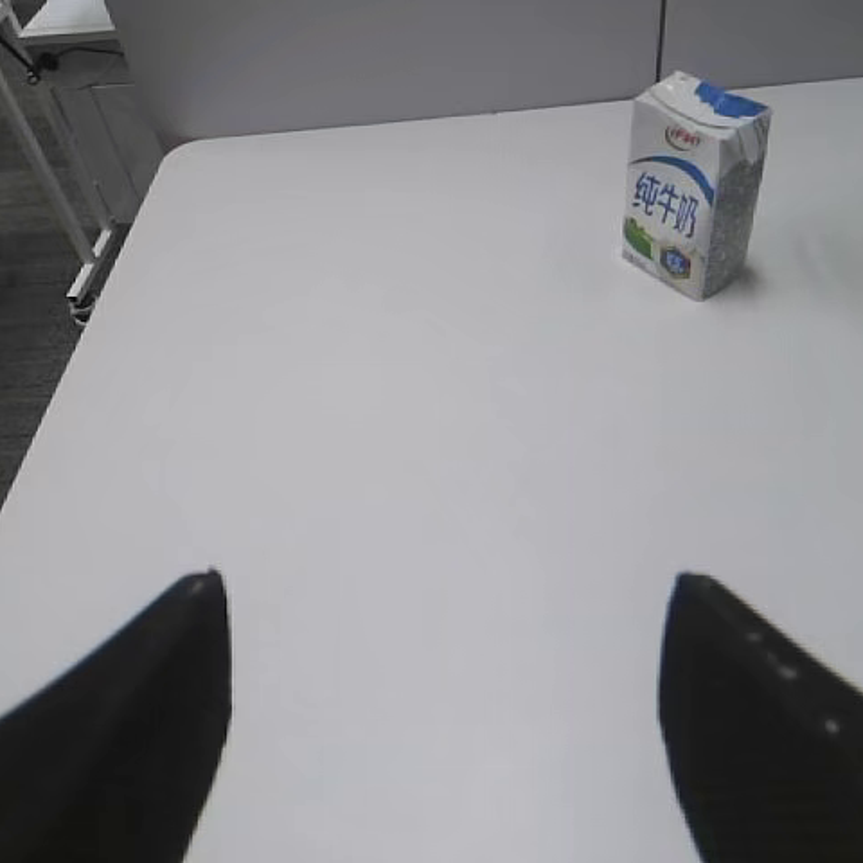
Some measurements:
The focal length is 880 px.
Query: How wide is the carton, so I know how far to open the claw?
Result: Something like 0.065 metres.
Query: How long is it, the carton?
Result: Looks like 0.110 metres.
